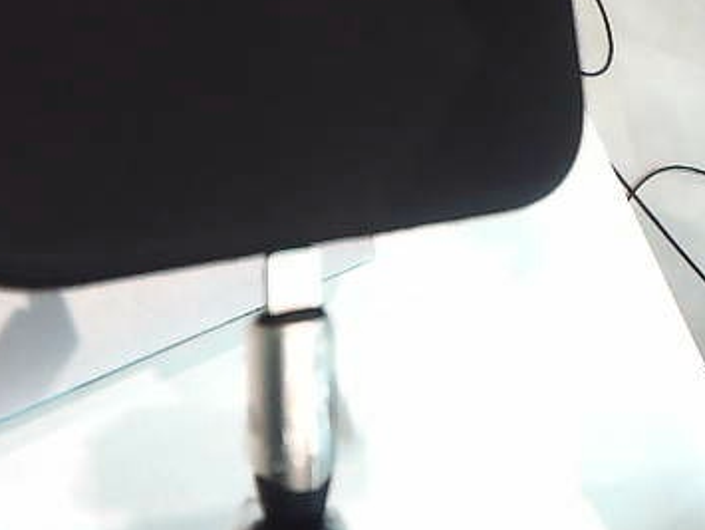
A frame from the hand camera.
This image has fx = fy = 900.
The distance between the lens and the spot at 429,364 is 14 inches.
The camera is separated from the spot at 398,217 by 4 inches.
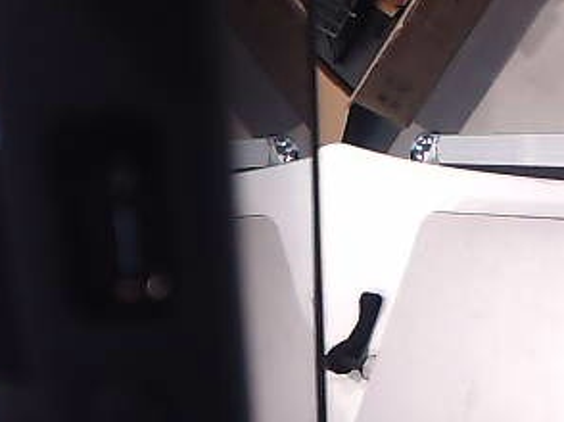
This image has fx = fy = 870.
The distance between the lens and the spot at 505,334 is 14 inches.
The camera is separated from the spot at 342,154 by 23 inches.
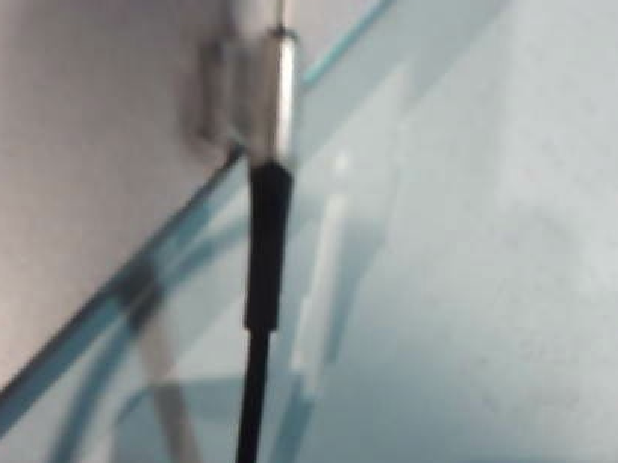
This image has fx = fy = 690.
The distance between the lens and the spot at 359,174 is 5 inches.
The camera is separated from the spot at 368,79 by 5 inches.
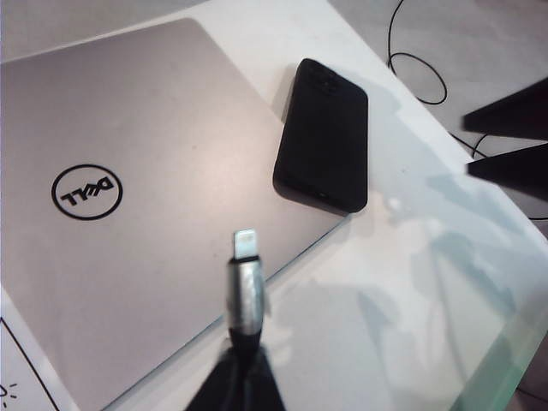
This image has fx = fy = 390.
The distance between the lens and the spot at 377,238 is 13 inches.
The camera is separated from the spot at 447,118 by 63 inches.
